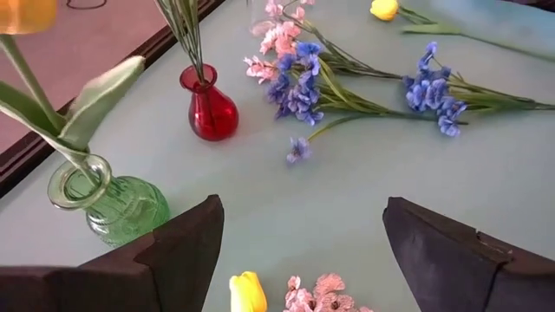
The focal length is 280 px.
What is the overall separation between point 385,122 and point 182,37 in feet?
0.947

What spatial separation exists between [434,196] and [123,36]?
2.094 meters

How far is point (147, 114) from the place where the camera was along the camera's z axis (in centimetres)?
42.2

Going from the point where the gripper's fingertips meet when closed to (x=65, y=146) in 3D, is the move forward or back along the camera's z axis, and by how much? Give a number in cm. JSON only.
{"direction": "forward", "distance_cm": 5.3}

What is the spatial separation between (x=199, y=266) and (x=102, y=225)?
230mm

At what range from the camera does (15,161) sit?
372 mm

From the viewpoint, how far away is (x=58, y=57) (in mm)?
1745

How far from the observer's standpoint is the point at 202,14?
0.521 metres

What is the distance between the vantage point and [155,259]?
6.0 centimetres

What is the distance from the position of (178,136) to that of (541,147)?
19.85 inches

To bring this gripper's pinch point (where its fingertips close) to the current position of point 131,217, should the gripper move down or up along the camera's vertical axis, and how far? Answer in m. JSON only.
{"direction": "down", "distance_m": 0.039}

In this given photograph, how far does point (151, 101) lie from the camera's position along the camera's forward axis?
0.434 meters

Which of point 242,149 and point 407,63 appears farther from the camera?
point 407,63

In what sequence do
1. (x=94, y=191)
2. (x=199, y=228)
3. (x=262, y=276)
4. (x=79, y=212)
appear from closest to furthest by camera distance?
(x=199, y=228) → (x=94, y=191) → (x=262, y=276) → (x=79, y=212)

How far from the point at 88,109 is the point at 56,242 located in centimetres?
28.6

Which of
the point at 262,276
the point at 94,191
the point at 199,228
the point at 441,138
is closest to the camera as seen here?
the point at 199,228

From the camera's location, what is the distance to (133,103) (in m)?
0.434

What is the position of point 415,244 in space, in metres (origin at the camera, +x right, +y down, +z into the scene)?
(0.042, 0.026, 0.086)

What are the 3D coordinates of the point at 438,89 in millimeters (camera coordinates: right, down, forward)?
(205, -89, 360)

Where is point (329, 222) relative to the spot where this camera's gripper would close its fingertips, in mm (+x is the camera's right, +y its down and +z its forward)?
(50, 58, 230)

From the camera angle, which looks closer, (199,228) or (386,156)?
(199,228)

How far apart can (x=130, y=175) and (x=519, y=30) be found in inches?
26.64

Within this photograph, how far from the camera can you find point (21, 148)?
38.8 centimetres

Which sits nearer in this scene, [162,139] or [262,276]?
[262,276]

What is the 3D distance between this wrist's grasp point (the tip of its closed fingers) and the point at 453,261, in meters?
0.052

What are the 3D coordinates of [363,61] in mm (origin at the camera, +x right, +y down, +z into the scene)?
(139, -160, 463)

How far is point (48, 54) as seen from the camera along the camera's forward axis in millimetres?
1759
